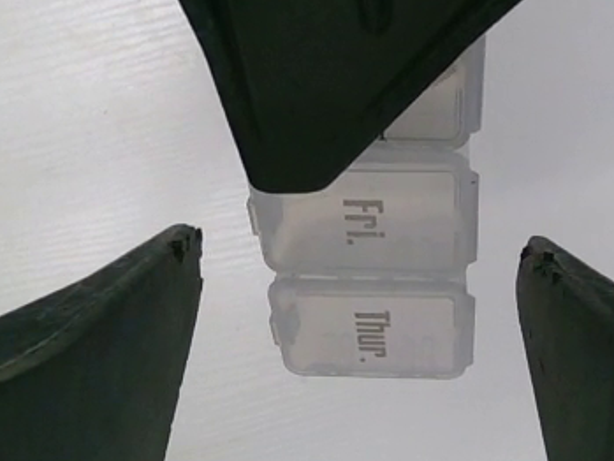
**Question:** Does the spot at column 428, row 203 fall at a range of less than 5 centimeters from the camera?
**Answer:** no

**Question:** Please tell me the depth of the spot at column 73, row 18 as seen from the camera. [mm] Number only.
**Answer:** 309

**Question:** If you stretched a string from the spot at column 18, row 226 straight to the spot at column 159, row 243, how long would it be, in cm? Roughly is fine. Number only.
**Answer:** 23

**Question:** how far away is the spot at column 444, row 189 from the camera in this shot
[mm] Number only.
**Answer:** 114

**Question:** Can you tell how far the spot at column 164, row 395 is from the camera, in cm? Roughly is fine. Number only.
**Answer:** 13

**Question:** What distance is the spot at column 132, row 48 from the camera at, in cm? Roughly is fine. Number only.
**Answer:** 32

